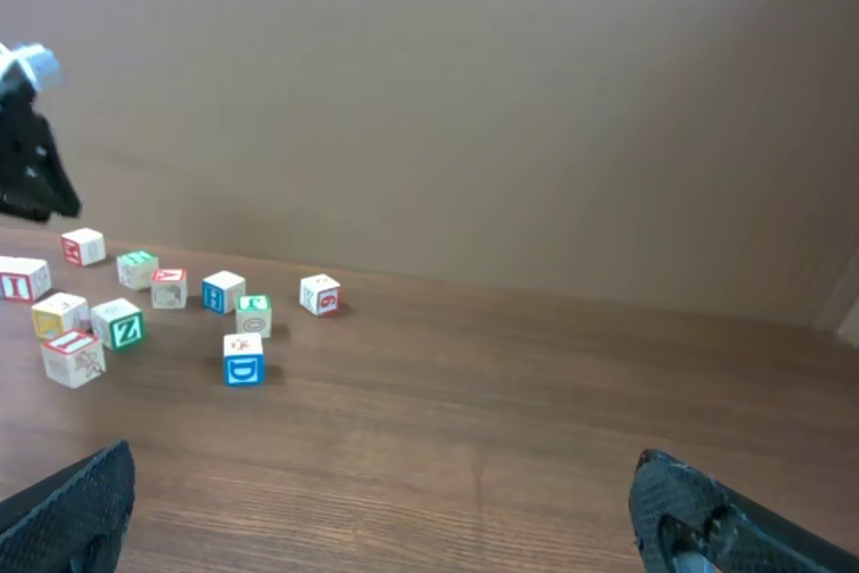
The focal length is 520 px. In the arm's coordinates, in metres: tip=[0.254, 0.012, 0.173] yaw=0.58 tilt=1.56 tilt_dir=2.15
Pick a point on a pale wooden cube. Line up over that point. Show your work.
Pale wooden cube: at (72, 352)
Going straight down, the gripper lands: below the image
Error right in the image ≈ -0.210 m
Error up in the image ≈ 0.243 m
Image right, in the arm's axes = (cos(yaw), sin(yaw)) = (cos(0.58), sin(0.58)) = (0.836, 0.548)
Image up, in the arm's axes = (-sin(yaw), cos(yaw)) = (-0.548, 0.836)
Move = error right × image right + error up × image up = -0.210 × (0.836, 0.548) + 0.243 × (-0.548, 0.836) = (-0.309, 0.088) m
Target = tip + move = (0.254, 0.012) + (-0.309, 0.088) = (-0.055, 0.100) m
Distance to move = √((-0.309)² + 0.088²) = 0.321 m
Lined up to begin with (within 0.02 m)? 0.321 ≥ 0.02, so no
